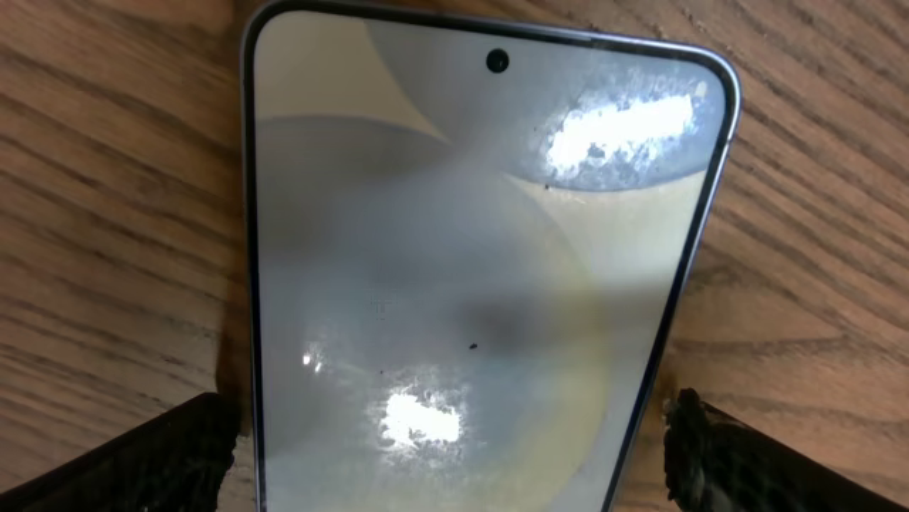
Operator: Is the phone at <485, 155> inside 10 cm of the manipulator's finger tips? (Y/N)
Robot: Y
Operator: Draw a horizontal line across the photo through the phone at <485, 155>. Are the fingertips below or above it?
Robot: below
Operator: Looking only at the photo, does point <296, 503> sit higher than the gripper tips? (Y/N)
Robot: N
